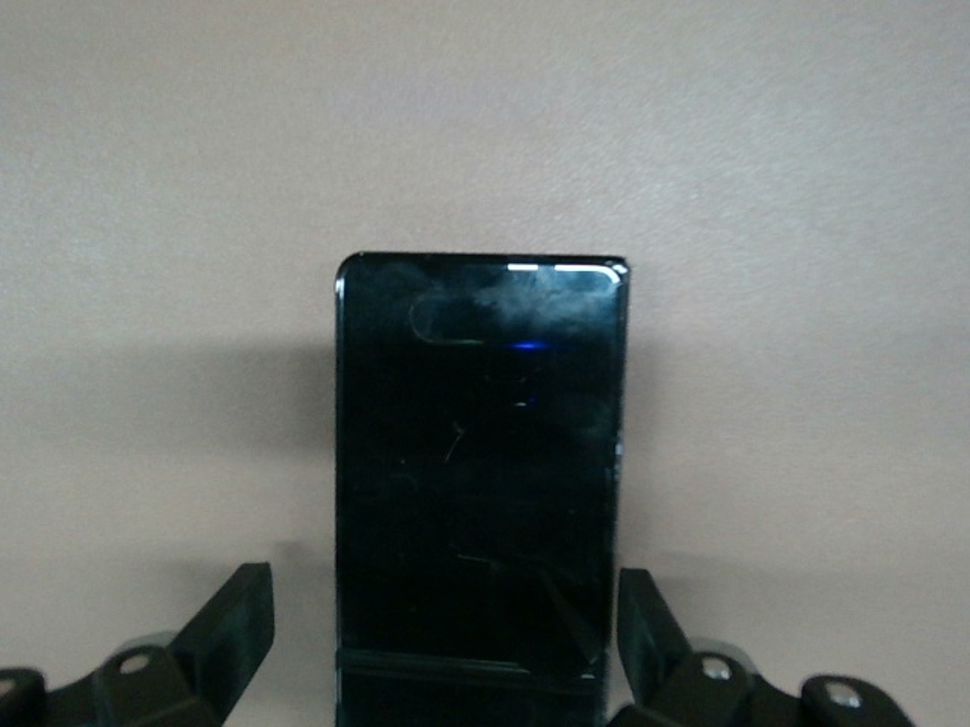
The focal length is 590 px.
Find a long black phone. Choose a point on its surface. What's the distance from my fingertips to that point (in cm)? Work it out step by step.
Where the fingertips would meet: at (450, 579), depth ≈ 16.4 cm
Long black phone: at (478, 471), depth ≈ 13.7 cm
Ahead = object depth - fingertip depth = 13.7 - 16.4 = -2.7 cm
Right of the fingertips ≈ 0.8 cm
Down from the fingertips ≈ -3.5 cm
Straight-line distance = √(ahead² + right² + down²) = √((-2.7)² + 0.8² + (-3.5)²) = 4.5 cm
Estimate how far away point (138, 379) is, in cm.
16.3
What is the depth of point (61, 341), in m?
0.164
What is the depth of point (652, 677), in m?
0.117
